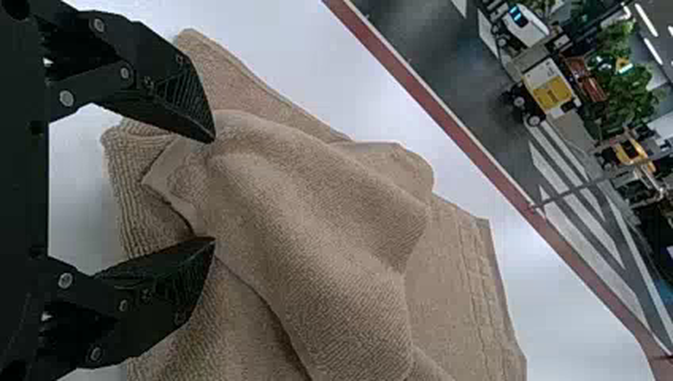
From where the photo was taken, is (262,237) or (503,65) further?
(503,65)

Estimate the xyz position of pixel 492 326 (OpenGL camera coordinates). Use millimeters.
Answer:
(168, -148, -368)

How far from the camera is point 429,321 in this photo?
1.052 ft

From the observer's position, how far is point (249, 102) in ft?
0.950

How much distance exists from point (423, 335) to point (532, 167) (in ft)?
14.231

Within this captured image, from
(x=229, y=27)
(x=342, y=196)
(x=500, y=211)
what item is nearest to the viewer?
(x=342, y=196)

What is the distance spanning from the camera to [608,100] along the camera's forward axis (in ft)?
25.409

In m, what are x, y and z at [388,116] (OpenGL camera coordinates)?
(0.068, 0.095, -0.453)

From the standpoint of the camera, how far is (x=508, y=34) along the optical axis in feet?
21.576

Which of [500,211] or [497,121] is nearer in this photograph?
[500,211]

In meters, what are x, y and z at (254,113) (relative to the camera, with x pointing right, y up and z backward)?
(-0.069, 0.064, -0.289)

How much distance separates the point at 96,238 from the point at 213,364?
0.093m

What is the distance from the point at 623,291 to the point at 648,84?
20.031 ft

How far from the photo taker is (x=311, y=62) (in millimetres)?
392

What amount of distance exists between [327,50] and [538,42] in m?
6.595

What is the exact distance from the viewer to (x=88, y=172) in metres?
0.194

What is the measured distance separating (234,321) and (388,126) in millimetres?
312

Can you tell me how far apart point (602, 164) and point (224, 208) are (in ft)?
28.042

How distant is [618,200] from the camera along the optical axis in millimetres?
6475

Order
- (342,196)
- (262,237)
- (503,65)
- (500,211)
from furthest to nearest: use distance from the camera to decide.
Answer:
(503,65) > (500,211) > (342,196) > (262,237)

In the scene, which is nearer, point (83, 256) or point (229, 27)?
point (83, 256)

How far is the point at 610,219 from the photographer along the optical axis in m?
5.346

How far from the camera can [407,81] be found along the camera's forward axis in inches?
108.67
